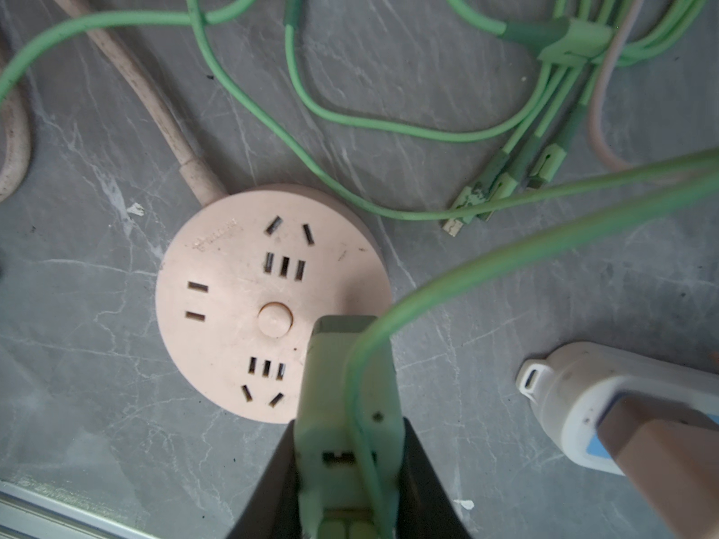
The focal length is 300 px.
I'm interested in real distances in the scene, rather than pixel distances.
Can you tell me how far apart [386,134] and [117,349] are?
16.9 cm

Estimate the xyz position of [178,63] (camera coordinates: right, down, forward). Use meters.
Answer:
(-0.072, -0.077, 0.117)

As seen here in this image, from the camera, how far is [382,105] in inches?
4.91

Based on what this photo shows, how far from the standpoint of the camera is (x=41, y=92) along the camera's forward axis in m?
0.118

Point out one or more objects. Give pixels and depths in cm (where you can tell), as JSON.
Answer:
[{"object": "round pink power strip", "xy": [271, 303], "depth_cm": 11.8}, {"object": "green plug", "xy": [349, 374]}, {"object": "white oblong power strip", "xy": [582, 410], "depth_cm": 14.1}, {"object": "pink-brown plug", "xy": [684, 471], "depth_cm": 10.9}]

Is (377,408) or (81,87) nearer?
(377,408)

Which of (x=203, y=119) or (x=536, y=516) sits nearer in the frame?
(x=203, y=119)

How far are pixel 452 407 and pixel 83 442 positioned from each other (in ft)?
0.704

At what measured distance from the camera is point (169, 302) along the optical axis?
0.385ft

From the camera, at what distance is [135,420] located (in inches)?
6.69

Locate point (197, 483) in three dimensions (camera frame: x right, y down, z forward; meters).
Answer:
(-0.100, 0.123, 0.185)

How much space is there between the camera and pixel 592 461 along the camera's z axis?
0.149 m

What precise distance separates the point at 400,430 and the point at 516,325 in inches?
4.59

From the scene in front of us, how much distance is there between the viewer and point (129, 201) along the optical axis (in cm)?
13.2

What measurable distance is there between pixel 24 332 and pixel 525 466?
28.7cm

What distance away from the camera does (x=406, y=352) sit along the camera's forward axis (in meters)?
0.162

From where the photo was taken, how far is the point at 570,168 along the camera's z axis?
0.135 m

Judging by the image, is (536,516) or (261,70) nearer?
(261,70)
